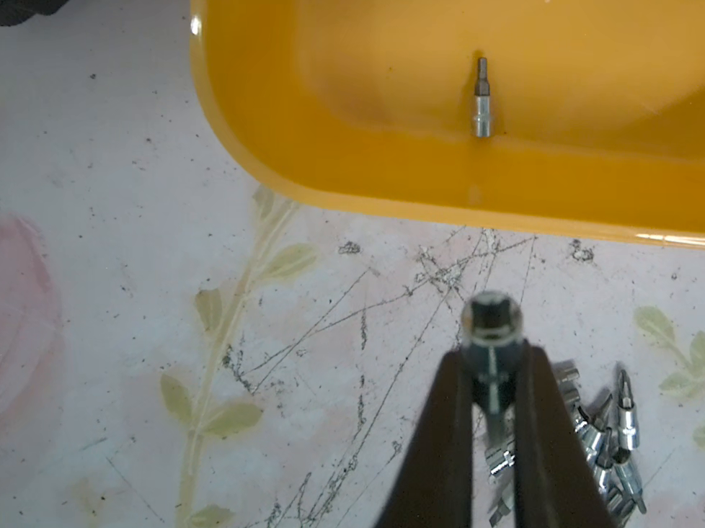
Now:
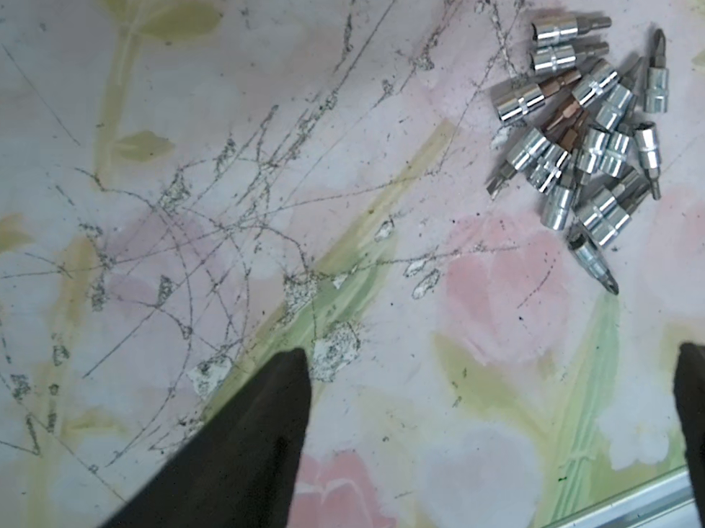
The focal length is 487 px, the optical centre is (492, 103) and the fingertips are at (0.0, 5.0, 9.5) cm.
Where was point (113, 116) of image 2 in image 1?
[187, 497]
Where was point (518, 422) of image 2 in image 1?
out of view
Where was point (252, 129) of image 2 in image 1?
[293, 493]
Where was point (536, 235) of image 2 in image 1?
out of view
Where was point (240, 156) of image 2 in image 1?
[285, 515]
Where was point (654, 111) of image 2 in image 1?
[626, 442]
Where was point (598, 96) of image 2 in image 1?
[575, 439]
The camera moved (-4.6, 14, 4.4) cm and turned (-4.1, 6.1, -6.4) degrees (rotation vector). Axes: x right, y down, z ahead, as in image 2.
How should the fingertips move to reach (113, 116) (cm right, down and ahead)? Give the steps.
In image 1: (187, 497)
Lens distortion: small, but non-square pixels can throw off triangulation
Depth by eye ≈ 18.6 cm
Right of the camera = (x − centre x) × depth / focal length = (113 − 492) × 18.6 / 487 = -14.5 cm
Down from the camera = (y − centre y) × depth / focal length = (116 − 103) × 18.6 / 487 = 0.5 cm
Offset = (right, down, depth) − fingertips = (-14.5, 0.5, 18.6) − (0.0, 5.0, 9.5) = (-14.5, -4.5, 9.1) cm
Is that point where the fingertips would close? no
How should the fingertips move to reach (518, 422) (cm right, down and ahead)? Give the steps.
In image 1: out of view, so can't triangulate
Depth by eye ≈ 23.2 cm
Right of the camera ≈ 1.3 cm
Down from the camera ≈ 14.3 cm
Offset = (right, down, depth) − fingertips = (1.3, 14.3, 23.2) − (0.0, 5.0, 9.5) = (1.3, 9.3, 13.7) cm
Is that point where the fingertips would close? no
